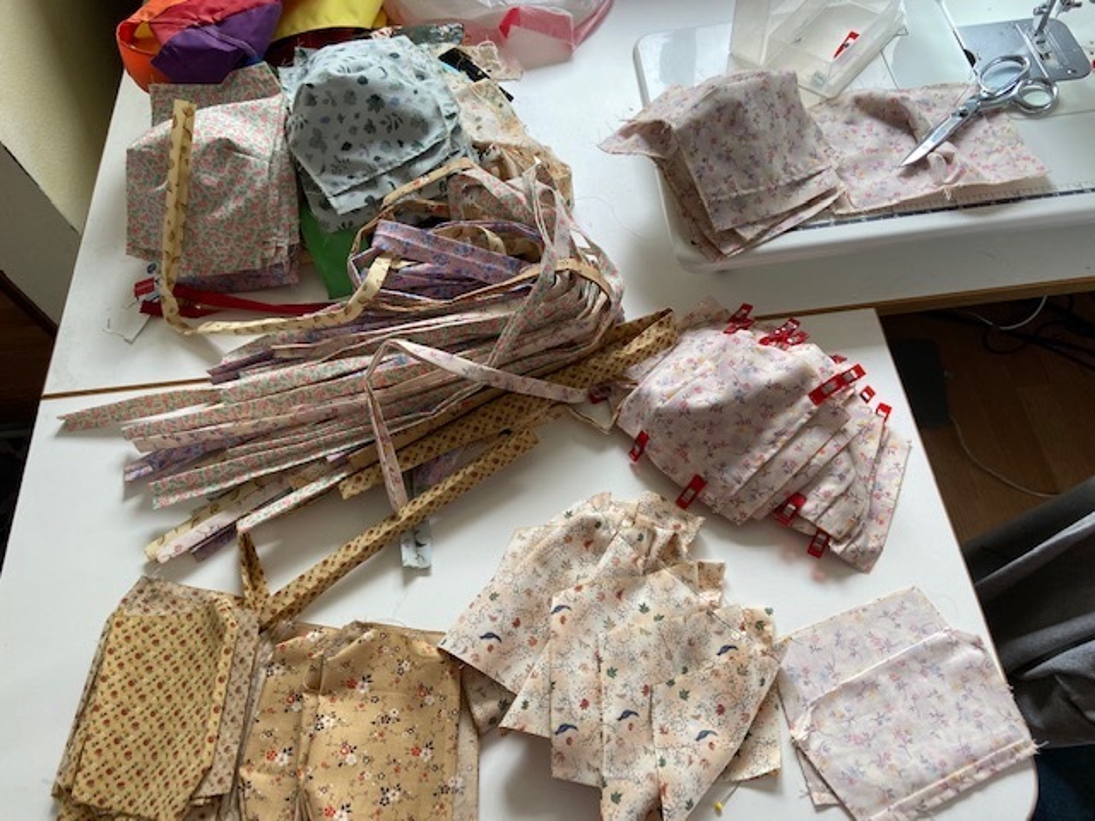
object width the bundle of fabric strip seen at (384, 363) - 0.20 metres
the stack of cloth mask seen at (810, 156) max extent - 0.36 metres
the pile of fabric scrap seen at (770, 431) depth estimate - 1.11 metres
